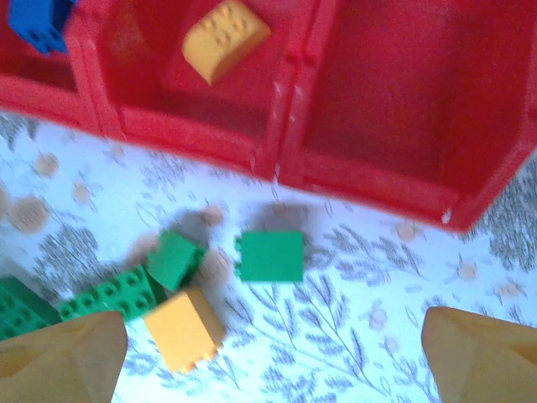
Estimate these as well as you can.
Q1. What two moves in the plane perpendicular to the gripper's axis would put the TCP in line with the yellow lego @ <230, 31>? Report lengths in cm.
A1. 2.9 centimeters to the left, 8.3 centimeters up

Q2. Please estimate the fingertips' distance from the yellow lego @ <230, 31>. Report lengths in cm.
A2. Around 21.5 centimeters

